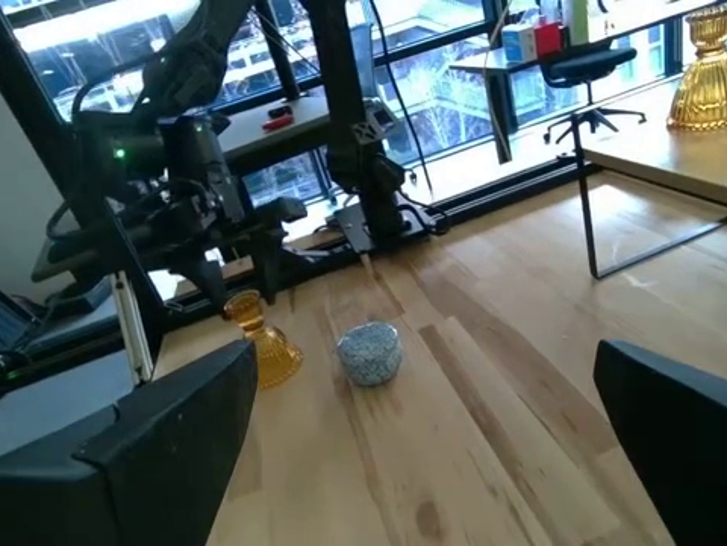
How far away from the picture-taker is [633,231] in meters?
0.584

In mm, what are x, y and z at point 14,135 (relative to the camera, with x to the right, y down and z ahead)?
(-2265, -891, 3288)

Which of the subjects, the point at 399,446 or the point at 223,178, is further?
the point at 223,178

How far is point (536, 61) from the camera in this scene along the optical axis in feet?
7.692

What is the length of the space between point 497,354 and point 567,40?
7.949ft

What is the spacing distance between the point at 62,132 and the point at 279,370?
385 mm

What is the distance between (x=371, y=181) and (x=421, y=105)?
310.2 cm

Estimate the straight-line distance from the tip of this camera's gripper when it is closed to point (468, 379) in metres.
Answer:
0.354

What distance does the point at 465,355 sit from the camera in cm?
47.6

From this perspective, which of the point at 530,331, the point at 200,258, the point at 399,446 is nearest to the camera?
the point at 399,446

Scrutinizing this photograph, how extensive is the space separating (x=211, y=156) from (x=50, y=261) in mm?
698

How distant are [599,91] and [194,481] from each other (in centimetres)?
404.0

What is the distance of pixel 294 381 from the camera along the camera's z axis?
52.4cm

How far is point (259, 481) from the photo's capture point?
0.414 meters

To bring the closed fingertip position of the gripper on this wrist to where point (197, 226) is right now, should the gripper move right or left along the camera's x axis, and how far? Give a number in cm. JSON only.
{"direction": "left", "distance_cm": 18.2}

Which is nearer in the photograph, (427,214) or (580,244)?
(580,244)

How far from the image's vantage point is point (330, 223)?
87.1 cm

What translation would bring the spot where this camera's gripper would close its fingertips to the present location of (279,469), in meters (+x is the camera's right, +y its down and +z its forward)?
(-0.087, 0.147, 0.310)

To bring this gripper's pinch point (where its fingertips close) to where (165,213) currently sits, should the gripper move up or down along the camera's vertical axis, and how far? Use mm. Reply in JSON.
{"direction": "up", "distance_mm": 79}

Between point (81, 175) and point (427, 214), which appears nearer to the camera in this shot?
point (81, 175)

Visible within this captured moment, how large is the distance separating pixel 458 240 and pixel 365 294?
6.54 inches

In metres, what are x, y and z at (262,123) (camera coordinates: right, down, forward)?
(-0.248, -0.371, 1.235)

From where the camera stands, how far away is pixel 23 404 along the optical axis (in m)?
2.846

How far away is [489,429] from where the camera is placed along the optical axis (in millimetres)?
386

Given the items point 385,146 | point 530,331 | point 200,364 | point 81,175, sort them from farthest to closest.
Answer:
1. point 385,146
2. point 81,175
3. point 530,331
4. point 200,364

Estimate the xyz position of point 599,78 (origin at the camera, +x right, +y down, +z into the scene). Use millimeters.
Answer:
(1415, -1169, 2855)

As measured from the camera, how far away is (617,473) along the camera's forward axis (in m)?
0.319
